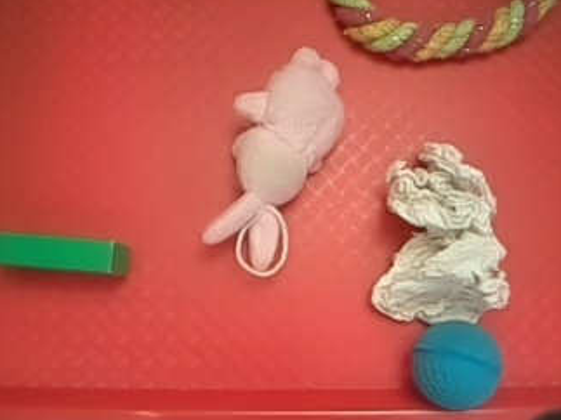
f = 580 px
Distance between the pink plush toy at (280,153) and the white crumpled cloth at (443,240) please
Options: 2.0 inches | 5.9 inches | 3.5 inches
3.5 inches

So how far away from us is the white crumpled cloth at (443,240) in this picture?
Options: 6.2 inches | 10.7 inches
10.7 inches

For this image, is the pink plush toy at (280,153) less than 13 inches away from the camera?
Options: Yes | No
Yes

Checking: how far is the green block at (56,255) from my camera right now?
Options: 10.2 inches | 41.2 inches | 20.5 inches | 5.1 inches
10.2 inches

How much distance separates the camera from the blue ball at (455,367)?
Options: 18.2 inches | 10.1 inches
10.1 inches

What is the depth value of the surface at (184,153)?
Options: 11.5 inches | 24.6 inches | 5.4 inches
11.5 inches

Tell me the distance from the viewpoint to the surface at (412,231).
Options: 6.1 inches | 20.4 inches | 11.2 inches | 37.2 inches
11.2 inches

